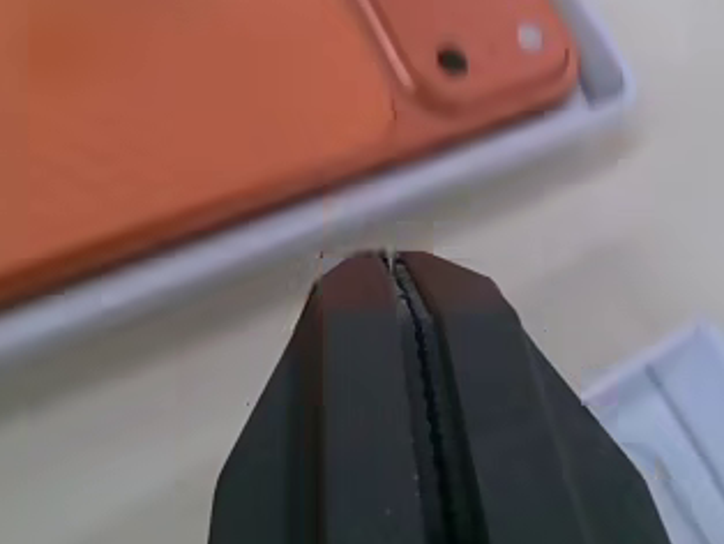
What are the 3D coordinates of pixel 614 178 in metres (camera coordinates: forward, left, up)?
(0.219, -0.060, 0.022)

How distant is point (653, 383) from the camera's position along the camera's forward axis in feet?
0.653

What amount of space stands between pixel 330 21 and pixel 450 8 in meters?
0.030

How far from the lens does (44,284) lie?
159 mm

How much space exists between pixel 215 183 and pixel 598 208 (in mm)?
93

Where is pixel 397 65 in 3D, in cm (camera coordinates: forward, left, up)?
(19.7, -0.8, 4.5)

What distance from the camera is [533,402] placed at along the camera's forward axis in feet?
0.236

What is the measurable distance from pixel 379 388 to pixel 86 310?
10.7cm

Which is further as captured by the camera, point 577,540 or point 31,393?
point 31,393

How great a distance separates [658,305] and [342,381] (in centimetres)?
15.4

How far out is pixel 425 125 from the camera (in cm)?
19.5

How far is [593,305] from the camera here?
0.204 meters

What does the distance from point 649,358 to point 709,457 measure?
25 mm

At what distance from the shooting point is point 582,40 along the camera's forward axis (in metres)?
0.229

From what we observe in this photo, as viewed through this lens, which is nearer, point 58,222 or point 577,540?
point 577,540

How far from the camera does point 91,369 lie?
167mm

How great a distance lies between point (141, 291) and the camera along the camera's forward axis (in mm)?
169

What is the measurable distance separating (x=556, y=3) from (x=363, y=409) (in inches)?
7.21

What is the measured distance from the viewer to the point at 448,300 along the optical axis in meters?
0.082

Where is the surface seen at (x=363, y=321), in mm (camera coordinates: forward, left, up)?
(79, 0, -4)
